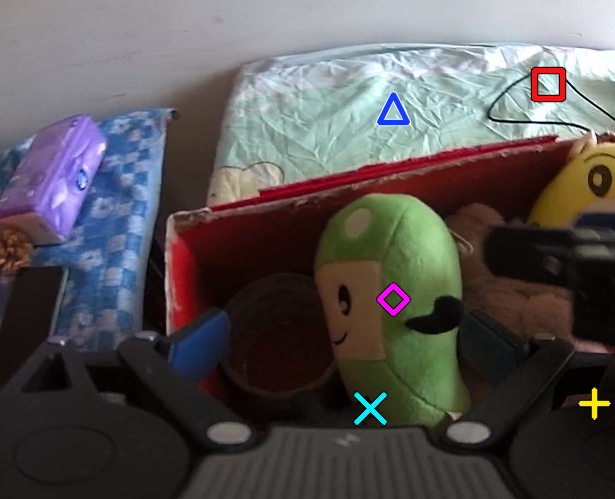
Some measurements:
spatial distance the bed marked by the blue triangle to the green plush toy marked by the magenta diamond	33.7 centimetres
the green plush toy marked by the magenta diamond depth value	16.7 centimetres
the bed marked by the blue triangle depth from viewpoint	44.4 centimetres
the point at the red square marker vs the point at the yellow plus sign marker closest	the point at the yellow plus sign marker
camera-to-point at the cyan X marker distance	17.0 centimetres
